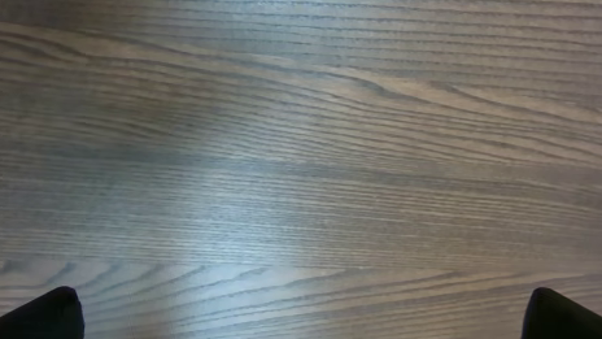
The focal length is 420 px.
Where along the depth axis is point (24, 256), counting from the camera? Give it in millimetres.

293 mm

Where along the depth axis is point (414, 153), counting from the camera? Give it in millimetres.

327 mm

Where along the depth axis is point (444, 229), counting from the camera? Give it in millimetres.

364 mm

Where along the depth axis is point (350, 91), counting from the camera? Give it in millimetres.

296 mm

Where along the depth axis is point (134, 288), counting from the camera? Give it in millimetres.

322 mm

Where along the depth axis is point (78, 226), counting from the camera? Give it in millimetres.

293 mm

How far away does point (306, 220) sit from the point where this was shot? Give it in millimetres.

331 mm

